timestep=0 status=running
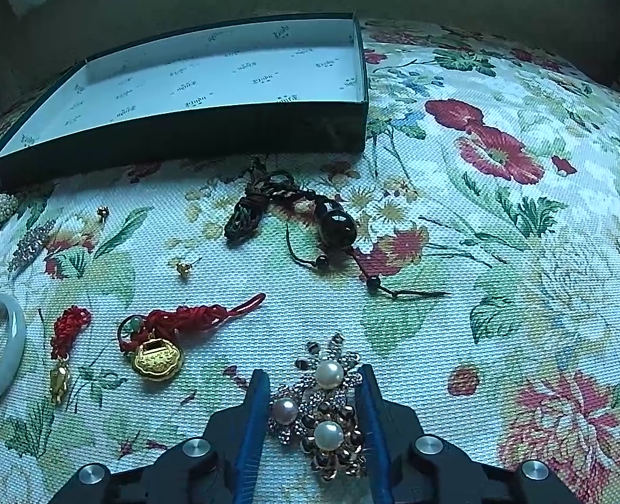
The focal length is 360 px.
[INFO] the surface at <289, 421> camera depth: 11.3 centimeters
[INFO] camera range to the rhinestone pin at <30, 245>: 17.5 centimeters
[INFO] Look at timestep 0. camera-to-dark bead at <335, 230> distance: 15.6 centimeters
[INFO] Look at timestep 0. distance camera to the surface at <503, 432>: 10.8 centimeters
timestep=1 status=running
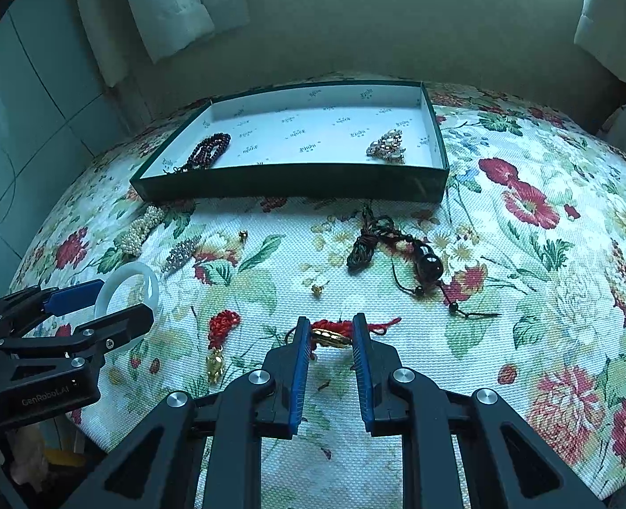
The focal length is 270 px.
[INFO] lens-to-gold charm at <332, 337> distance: 12.7 centimeters
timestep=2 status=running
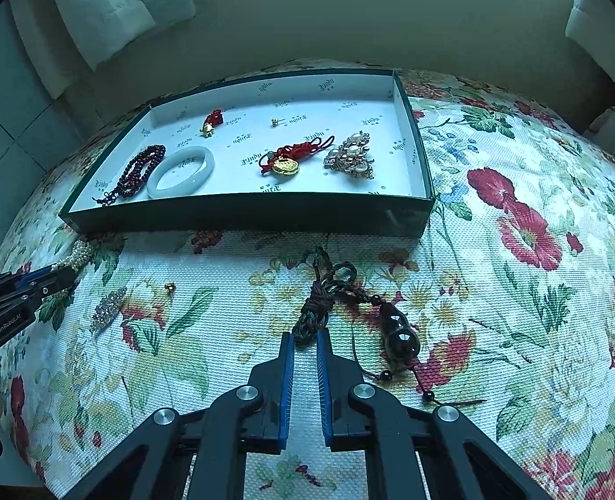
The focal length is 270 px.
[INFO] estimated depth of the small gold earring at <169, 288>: 15.7 centimeters
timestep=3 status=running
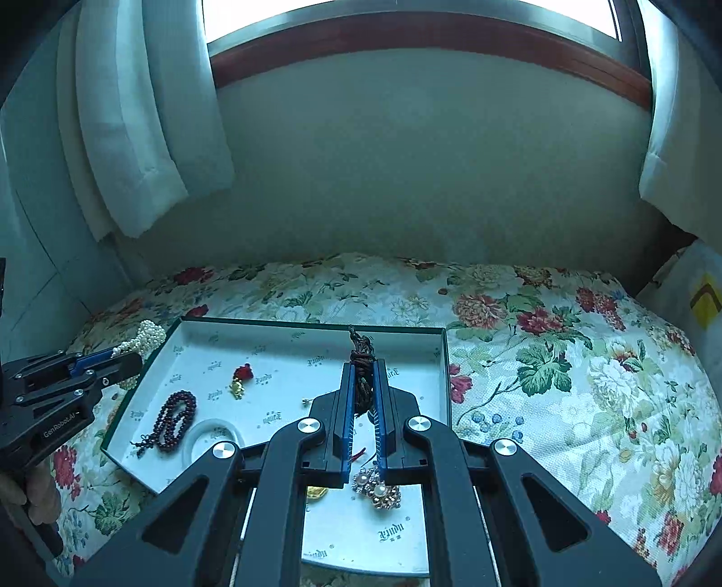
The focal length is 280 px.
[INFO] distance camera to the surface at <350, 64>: 30.8 centimeters
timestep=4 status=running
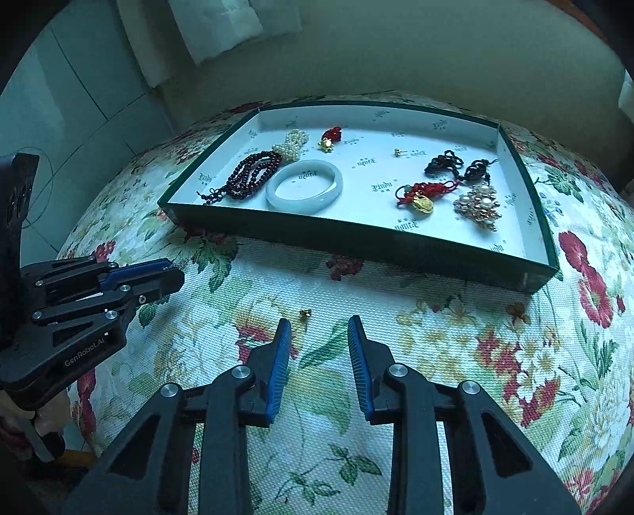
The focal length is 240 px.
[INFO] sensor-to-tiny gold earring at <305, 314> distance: 14.5 centimeters
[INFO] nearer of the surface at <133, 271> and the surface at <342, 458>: The surface at <342, 458>
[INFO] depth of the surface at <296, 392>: 12.2 centimeters
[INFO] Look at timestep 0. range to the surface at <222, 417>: 8.6 centimeters
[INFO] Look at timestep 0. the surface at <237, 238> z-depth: 17.0 centimeters
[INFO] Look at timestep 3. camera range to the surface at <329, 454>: 7.1 centimeters
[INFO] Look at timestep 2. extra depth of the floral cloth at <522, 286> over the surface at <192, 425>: 6.8 centimeters
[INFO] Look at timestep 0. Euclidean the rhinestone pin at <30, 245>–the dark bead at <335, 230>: 19.0 centimeters
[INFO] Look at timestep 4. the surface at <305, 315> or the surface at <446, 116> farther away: The surface at <446, 116>
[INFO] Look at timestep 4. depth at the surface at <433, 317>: 13.3 centimeters
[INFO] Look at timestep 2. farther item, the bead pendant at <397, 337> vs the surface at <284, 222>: The surface at <284, 222>
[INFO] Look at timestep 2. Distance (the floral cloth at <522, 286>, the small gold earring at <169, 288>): 22.7 centimeters
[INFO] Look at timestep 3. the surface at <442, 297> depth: 36.3 centimeters
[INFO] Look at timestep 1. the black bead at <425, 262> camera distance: 16.0 centimeters
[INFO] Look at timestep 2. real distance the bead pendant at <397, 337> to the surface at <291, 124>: 22.2 centimeters
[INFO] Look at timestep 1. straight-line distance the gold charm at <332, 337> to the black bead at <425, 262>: 7.7 centimeters
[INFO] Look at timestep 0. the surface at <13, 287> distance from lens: 16.7 centimeters
